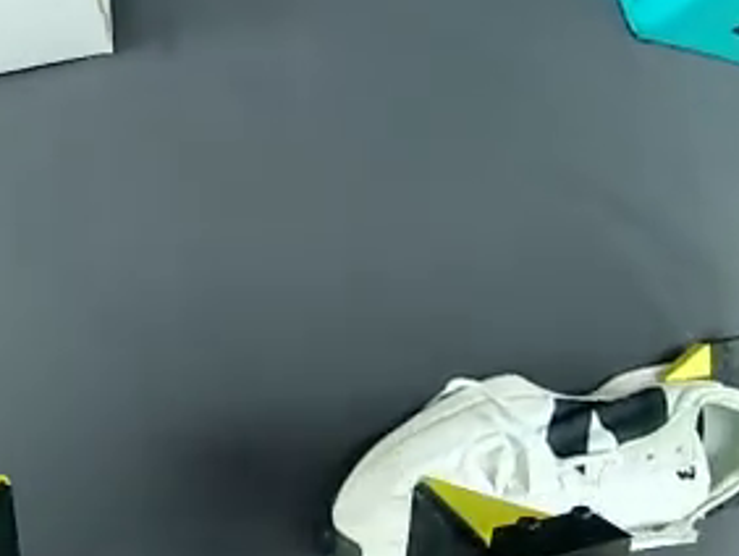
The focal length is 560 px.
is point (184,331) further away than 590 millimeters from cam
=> no
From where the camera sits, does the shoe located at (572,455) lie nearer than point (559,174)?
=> yes
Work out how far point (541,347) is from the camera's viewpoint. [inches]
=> about 13.3 inches
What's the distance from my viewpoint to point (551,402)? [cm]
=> about 29.8 centimeters
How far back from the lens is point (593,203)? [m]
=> about 0.362 meters
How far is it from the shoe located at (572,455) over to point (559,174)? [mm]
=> about 183 millimeters
